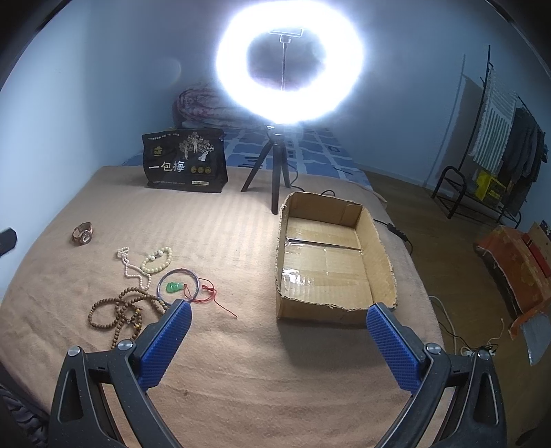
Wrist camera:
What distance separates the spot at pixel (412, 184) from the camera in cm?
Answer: 173.7
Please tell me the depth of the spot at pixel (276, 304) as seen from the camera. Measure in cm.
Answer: 28.7
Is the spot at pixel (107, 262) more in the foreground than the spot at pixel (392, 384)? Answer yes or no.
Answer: No.
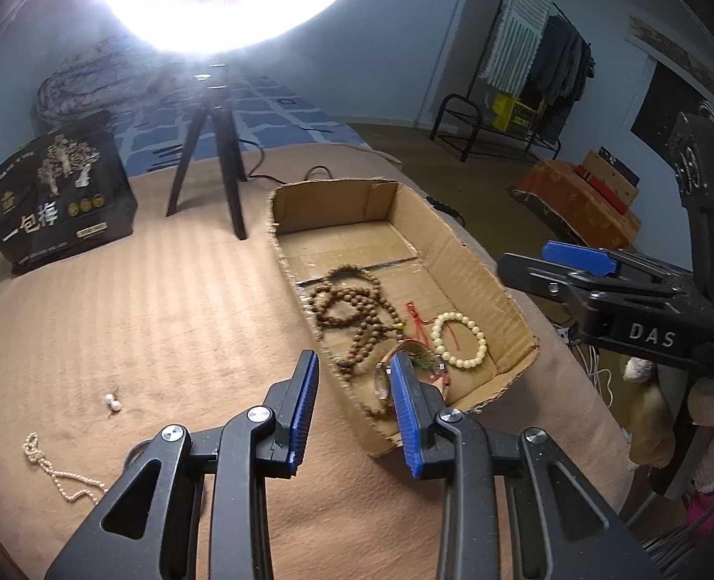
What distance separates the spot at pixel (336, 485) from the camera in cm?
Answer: 17.3
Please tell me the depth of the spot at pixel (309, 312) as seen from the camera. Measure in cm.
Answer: 19.0
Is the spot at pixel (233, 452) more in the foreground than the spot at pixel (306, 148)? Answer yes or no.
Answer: Yes.
